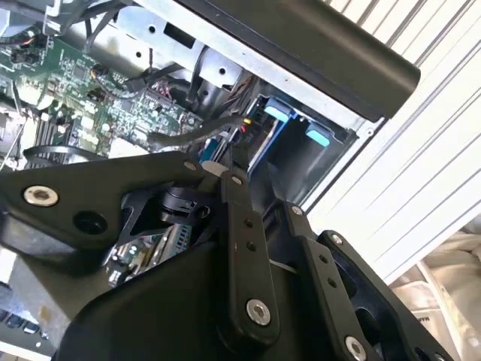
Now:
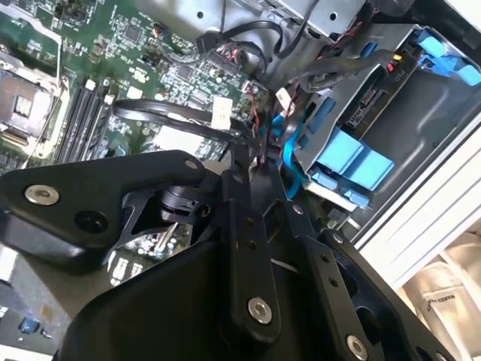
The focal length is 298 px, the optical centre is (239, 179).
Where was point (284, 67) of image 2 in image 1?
[220, 99]
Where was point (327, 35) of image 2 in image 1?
[220, 87]
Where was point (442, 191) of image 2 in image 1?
[396, 217]
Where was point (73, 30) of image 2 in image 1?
[30, 70]
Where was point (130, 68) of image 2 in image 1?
[81, 101]
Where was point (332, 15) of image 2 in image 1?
[221, 69]
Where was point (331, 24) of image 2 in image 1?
[222, 77]
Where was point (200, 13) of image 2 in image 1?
[138, 53]
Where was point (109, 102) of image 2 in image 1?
[62, 131]
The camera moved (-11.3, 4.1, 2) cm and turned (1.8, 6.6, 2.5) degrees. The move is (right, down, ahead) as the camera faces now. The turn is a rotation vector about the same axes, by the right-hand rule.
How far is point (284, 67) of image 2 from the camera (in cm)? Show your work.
In image 1: (220, 99)
Lens distortion: small
Corrected for the turn = (220, 99) rotated by (-1.8, -6.6, -2.5) degrees = (182, 110)
Disparity in x = 182 − 284 = -102 px
Pixels from centre = 182 − 239 = -57 px
Depth = (focal length × move right − pixels from centre × move ahead) / disparity = (298 × (-11.3) − (-57) × 2) / (-102) = (-3367.4 − (-114)) / (-102) = -3253.4 / (-102) = 31.9 cm
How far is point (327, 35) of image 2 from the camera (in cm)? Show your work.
In image 1: (220, 87)
Lens distortion: small
Corrected for the turn = (220, 87) rotated by (-1.8, -6.6, -2.5) degrees = (182, 98)
Disparity in x = 182 − 327 = -145 px
Pixels from centre = 182 − 239 = -57 px
Depth = (focal length × move right − pixels from centre × move ahead) / disparity = (298 × (-11.3) − (-57) × 2) / (-145) = (-3367.4 − (-114)) / (-145) = -3253.4 / (-145) = 22.4 cm
